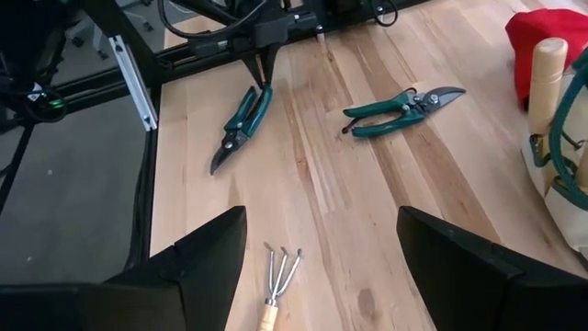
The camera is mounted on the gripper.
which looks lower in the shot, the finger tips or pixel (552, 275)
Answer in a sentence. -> In the shot, pixel (552, 275) appears lower than the finger tips.
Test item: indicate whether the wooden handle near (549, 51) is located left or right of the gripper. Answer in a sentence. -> To reach the wooden handle near (549, 51), the hand has to go right.
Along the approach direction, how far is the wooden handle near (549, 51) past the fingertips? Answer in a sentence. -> The axial distance from the jaws to the wooden handle near (549, 51) is 11.0 cm.
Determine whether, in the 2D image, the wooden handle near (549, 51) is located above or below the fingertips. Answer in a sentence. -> The wooden handle near (549, 51) appears above the fingertips in the 2D image.
